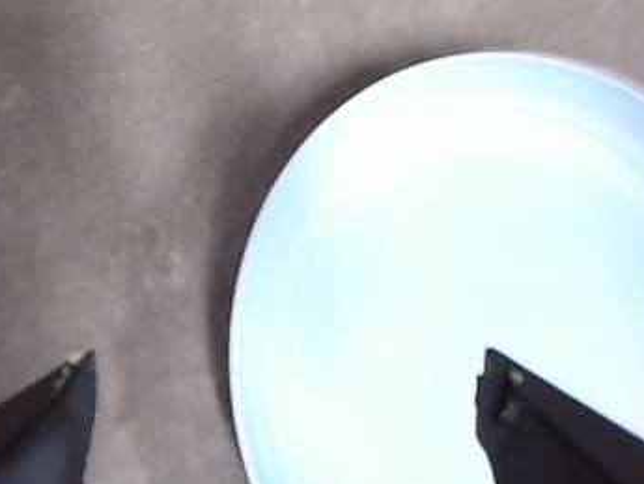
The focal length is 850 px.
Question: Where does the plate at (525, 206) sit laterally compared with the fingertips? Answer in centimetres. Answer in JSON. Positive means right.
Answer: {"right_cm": 8.2}

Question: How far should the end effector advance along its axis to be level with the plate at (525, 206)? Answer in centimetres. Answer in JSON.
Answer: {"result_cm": 16.1}

